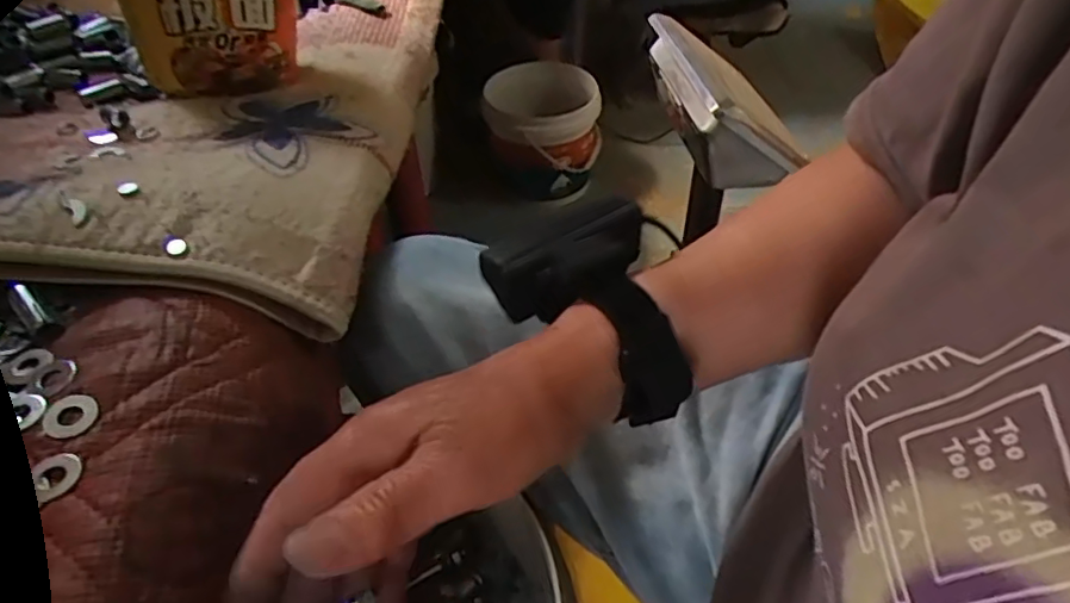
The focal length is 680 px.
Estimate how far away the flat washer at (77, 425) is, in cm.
30.2
